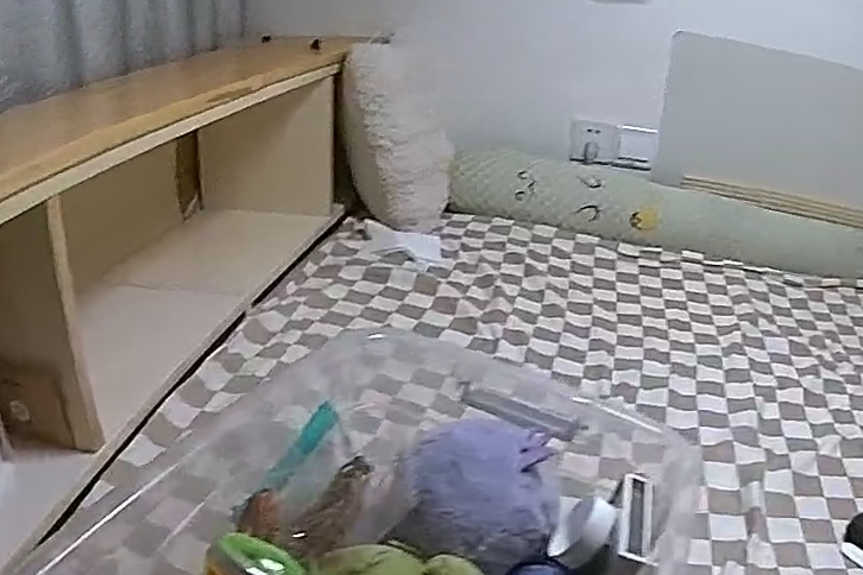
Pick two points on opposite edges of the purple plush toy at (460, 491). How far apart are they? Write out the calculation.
Actual size ~ 9.6 cm
Opposite edges: (404, 476), (555, 517)
Size in pixels = sqrt((555 - 404)**2 + (517 - 476)**2) = 156 px
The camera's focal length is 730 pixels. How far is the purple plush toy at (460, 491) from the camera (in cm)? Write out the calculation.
Distance = focal length * actual size / size in pixels = 730 * 9.6 / 156 = 44.9 cm
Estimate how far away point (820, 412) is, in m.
0.889
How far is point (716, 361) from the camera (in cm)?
98.6
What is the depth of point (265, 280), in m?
0.997
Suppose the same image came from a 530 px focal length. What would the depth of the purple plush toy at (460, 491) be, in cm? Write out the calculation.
Distance = focal length * actual size / size in pixels = 530 * 9.6 / 156 = 32.6 cm
